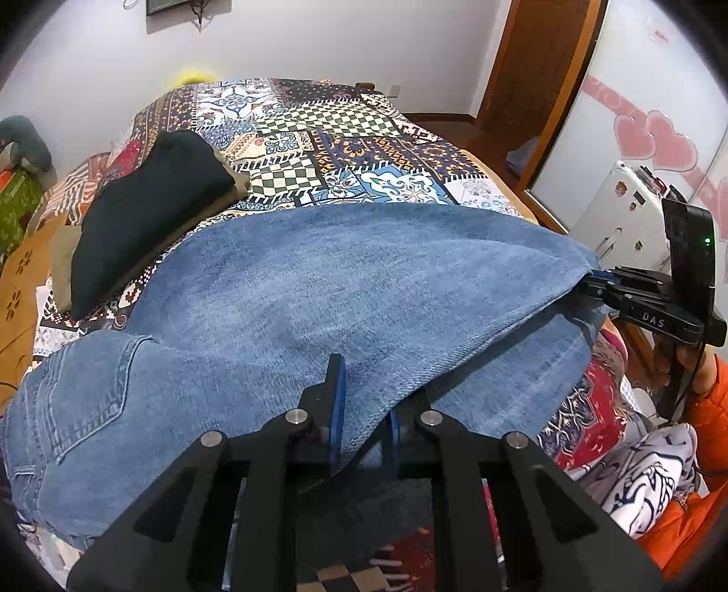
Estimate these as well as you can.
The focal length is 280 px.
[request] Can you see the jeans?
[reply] yep
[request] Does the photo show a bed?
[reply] yep
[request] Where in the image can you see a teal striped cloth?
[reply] I can't find the teal striped cloth in this picture.
